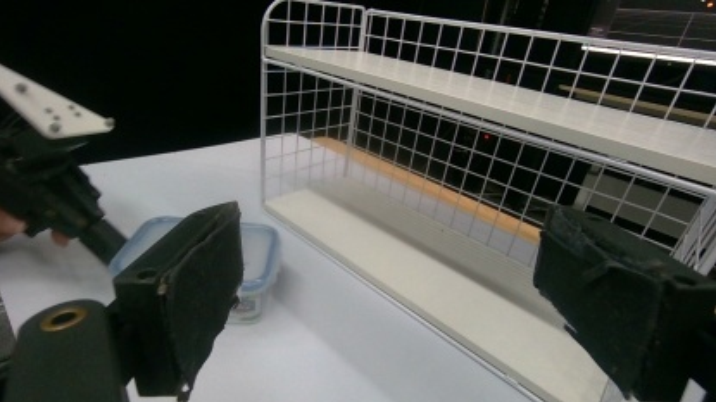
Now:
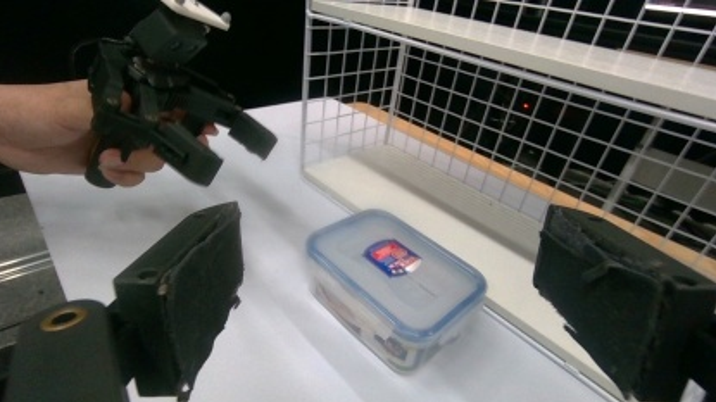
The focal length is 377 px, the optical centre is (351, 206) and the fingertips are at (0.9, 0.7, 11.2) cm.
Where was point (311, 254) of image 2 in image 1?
[275, 280]
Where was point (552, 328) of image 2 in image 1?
[494, 343]
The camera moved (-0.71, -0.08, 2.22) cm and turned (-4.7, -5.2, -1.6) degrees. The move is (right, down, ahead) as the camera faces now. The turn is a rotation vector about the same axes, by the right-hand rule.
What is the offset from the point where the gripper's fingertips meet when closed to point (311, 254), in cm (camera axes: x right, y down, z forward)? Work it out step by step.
In image 1: (275, 280)
Lens distortion: small
Corrected for the turn = (275, 280) rotated by (4.7, 5.2, 1.6) degrees = (309, 246)
Parallax in y = 246 - 254 = -8 px, too small to triangulate
Depth: about 27.8 cm
Right of the camera = (x - centre x) * depth / focal length = (311 - 351) * 27.8 / 377 = -2.9 cm
Down from the camera = (y - centre y) * depth / focal length = (254 - 206) * 27.8 / 377 = 3.5 cm
From the fingertips = (right, down, depth) - fingertips = (-2.9, 3.5, 27.8) - (0.9, 0.7, 11.2) = (-3.8, 2.8, 16.6) cm
If I closed now, would that point be between the fingertips? no
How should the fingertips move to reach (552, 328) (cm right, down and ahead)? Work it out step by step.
In image 1: (494, 343)
Lens distortion: small, but the shift is too small to rely on once the turn is undone
Depth: about 29.1 cm
Right of the camera: about 15.7 cm
Down from the camera: about 9.5 cm
From the fingertips = (right, down, depth) - fingertips = (15.7, 9.5, 29.1) - (0.9, 0.7, 11.2) = (14.8, 8.8, 17.9) cm
If I closed now, would that point be between the fingertips? no
